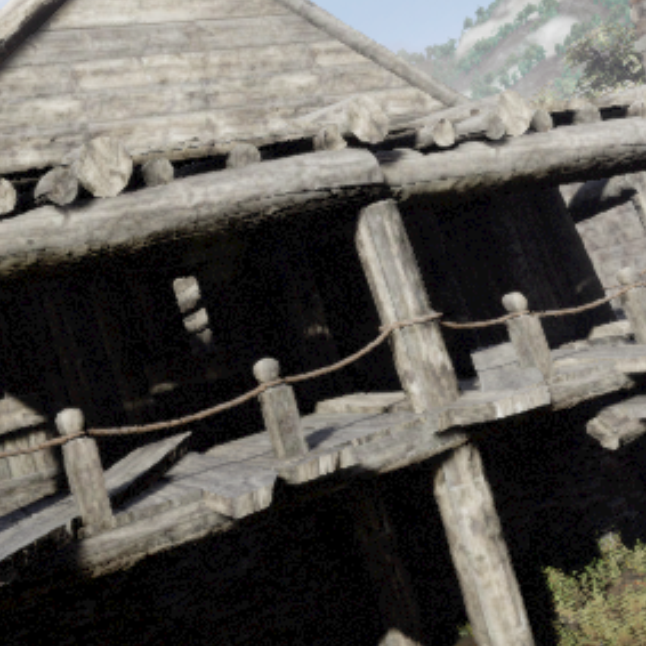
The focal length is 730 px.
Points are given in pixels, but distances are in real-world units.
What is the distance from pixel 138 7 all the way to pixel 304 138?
3416 millimetres

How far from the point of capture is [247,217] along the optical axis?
5731mm

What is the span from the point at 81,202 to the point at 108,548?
251 centimetres

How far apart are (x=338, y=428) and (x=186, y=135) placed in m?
4.06

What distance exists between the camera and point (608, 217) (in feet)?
76.7

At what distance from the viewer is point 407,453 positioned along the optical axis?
5686mm

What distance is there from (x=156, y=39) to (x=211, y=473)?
5.41 m

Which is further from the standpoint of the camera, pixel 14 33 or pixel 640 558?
pixel 640 558

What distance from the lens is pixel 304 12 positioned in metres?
9.37

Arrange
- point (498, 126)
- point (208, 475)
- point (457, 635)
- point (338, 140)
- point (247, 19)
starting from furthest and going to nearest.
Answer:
point (247, 19), point (457, 635), point (498, 126), point (338, 140), point (208, 475)

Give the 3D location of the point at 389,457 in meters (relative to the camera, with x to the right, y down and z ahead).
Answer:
(0.47, 1.03, 5.60)

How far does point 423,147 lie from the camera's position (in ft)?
23.9

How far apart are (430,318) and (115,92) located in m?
4.51

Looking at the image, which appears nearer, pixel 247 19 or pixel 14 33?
pixel 14 33

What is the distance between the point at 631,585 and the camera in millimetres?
8338

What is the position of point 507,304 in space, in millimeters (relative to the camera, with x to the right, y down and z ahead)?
(1622, -142, 7017)

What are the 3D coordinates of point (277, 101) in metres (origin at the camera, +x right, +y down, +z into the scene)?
(-0.62, -2.65, 9.06)

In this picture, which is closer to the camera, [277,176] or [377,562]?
[277,176]

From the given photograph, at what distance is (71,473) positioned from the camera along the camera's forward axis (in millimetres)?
4573

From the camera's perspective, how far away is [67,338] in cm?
702

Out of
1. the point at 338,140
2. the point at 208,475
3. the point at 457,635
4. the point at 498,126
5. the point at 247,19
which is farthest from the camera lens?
the point at 247,19

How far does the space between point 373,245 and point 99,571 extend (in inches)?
135

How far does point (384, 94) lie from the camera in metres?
9.82
